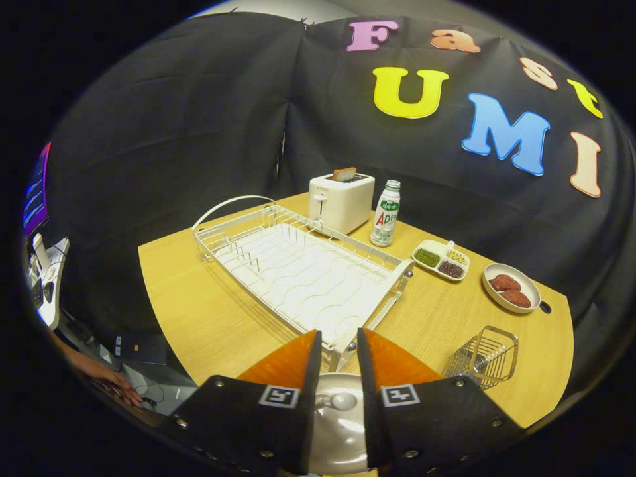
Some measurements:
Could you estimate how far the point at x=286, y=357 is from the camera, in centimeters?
Its depth is about 10.2 centimeters.
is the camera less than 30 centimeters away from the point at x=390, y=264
no
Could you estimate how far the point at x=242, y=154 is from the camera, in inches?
The depth is 33.8 inches.
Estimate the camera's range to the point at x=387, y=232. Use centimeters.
Its depth is about 54.1 centimeters.
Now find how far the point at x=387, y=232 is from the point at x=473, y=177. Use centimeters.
My estimate is 43.2 centimeters.
